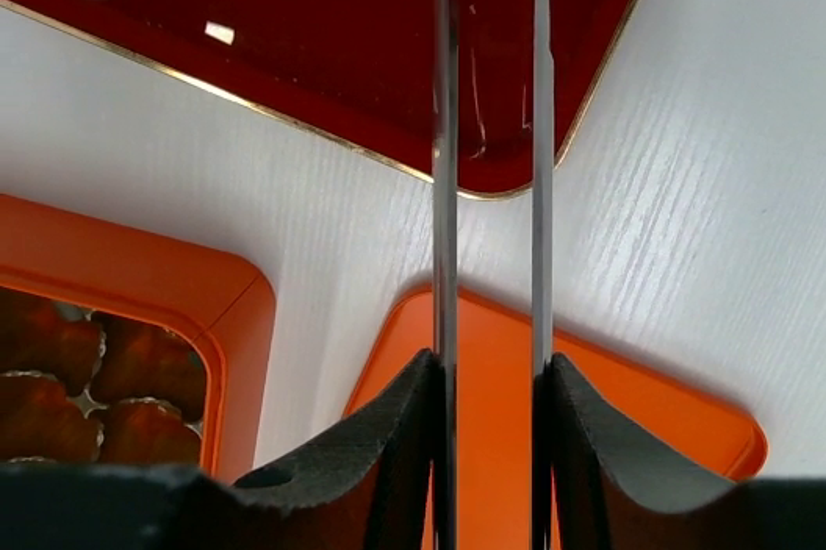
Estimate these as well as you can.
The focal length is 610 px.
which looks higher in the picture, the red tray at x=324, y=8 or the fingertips the red tray at x=324, y=8
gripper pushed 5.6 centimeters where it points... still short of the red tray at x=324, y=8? yes
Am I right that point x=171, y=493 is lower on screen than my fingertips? yes
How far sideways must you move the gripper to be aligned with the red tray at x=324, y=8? left: 6.0 centimeters
